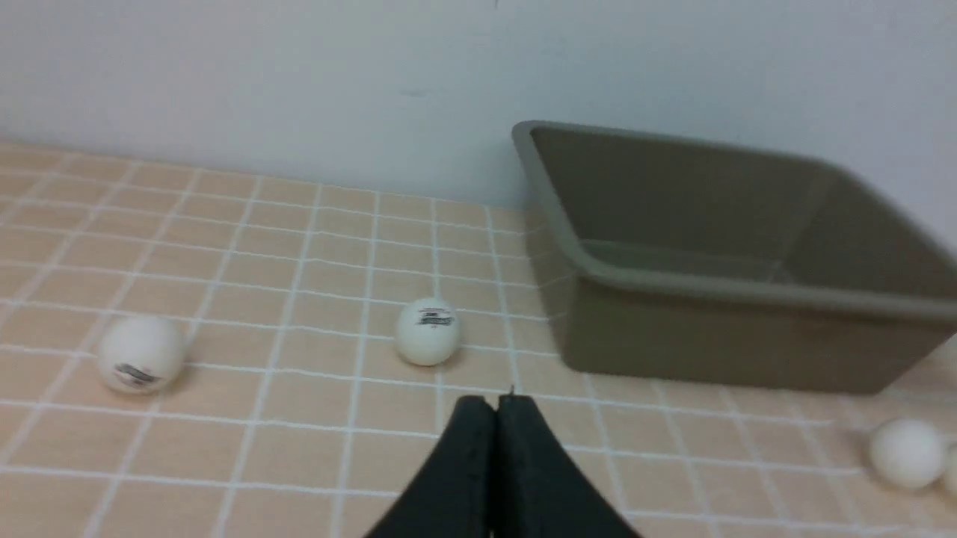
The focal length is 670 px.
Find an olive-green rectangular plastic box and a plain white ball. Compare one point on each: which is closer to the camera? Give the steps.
Olive-green rectangular plastic box: at (749, 260), depth ~ 59.9 cm
Plain white ball: at (905, 450), depth ~ 39.4 cm
Comparison: 39.4 < 59.9
Closer to the camera: plain white ball
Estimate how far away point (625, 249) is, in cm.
57.6
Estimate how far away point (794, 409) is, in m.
0.449
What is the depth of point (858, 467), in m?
0.418
